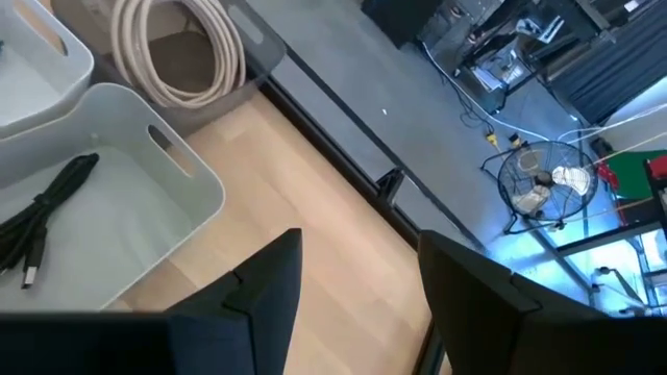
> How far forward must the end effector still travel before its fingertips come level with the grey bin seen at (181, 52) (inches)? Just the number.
14.0
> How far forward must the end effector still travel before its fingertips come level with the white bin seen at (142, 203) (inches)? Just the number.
7.6
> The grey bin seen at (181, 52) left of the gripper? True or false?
True
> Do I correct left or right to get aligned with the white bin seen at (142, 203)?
left
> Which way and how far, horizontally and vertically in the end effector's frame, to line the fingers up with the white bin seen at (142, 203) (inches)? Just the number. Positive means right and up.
(-7.4, -2.7)
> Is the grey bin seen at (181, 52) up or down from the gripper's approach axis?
up
